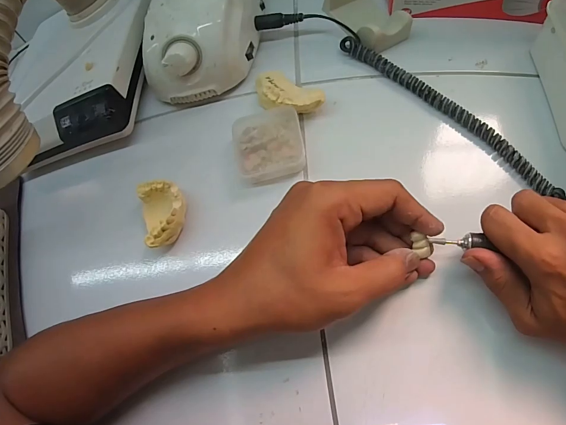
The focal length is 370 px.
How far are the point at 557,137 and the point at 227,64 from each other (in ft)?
1.006

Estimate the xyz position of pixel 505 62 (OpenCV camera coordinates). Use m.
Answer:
(0.211, -0.160, 0.296)

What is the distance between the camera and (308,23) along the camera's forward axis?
349mm

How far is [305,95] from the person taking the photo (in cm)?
29.5

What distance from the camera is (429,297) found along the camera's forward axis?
0.804 ft

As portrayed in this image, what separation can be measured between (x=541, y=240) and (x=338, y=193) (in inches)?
5.10

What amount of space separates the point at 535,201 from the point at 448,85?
0.479 feet

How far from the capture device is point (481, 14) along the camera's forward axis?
1.000 feet

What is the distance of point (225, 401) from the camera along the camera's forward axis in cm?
25.5

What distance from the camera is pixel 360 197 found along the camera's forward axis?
0.692ft

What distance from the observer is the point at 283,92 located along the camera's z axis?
1.001 ft

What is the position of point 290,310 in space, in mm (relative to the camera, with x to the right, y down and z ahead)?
(3, 53, 198)

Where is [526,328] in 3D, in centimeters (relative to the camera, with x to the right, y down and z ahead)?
(16.0, 7.6, 19.6)

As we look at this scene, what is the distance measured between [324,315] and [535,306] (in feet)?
0.449

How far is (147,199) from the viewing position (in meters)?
0.299

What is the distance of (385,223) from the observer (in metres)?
0.245
